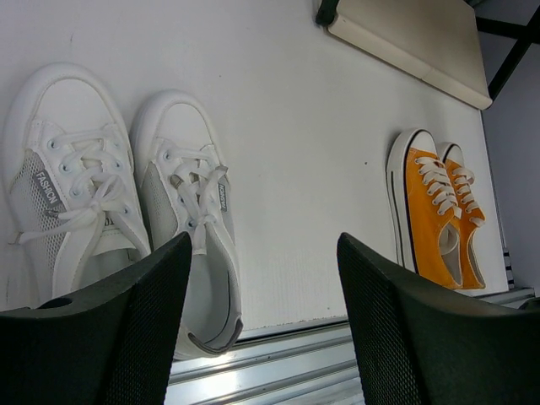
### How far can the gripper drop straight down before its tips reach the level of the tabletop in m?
0.185 m

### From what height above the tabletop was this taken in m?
0.313 m

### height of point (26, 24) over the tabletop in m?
0.000 m

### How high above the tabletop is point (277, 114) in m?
0.000 m

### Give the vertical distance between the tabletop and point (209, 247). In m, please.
0.067 m

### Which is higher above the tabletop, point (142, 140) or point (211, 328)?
Point (211, 328)

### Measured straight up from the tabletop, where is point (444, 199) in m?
0.064 m

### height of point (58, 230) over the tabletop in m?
0.068 m

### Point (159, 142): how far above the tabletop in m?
0.047 m

